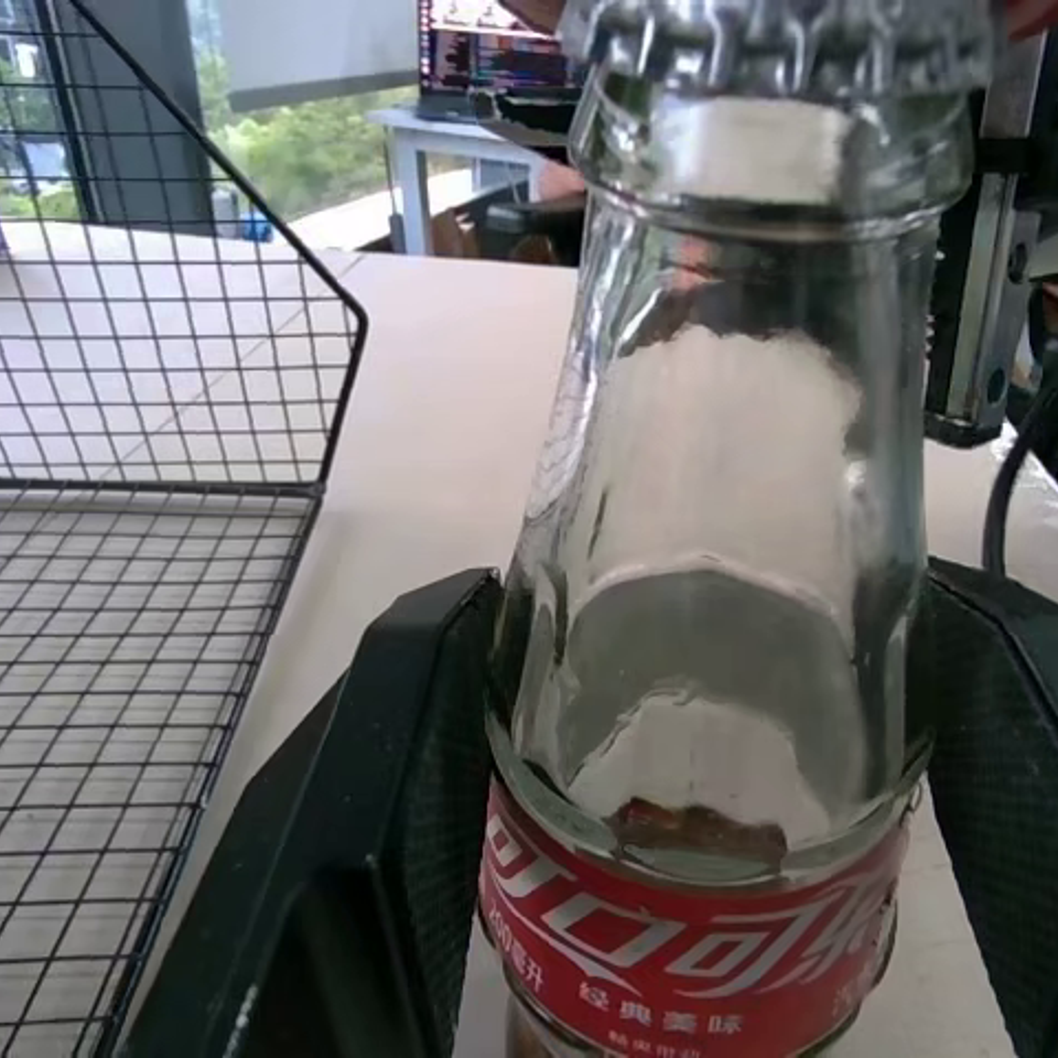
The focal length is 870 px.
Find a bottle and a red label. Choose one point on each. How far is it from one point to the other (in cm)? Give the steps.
Bottle: at (759, 247), depth: about 6.9 cm
Red label: at (655, 970), depth: about 8.1 cm
Difference in the image plane: about 6.5 cm
Depth difference = 8.1 - 6.9 = 1.2 cm
Straight-line distance = sqrt(difference in the image plane^2 + depth difference^2) = sqrt(6.5^2 + 1.2^2) = 6.6 cm
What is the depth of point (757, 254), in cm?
7.0
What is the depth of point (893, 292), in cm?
7.4
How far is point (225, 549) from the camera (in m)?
0.287
